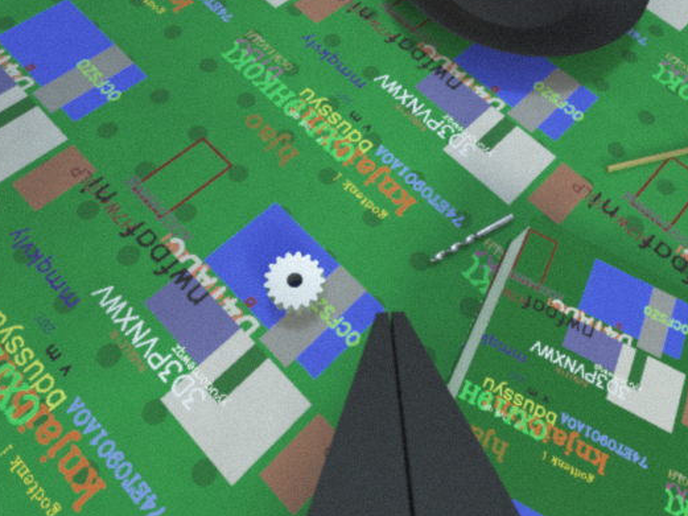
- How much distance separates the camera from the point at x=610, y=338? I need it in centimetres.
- Roughly 16.2 cm
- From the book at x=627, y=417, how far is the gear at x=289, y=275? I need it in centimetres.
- Roughly 15.0 cm
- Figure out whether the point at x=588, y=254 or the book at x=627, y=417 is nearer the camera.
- The book at x=627, y=417
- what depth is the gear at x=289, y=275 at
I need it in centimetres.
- Roughly 18.9 cm
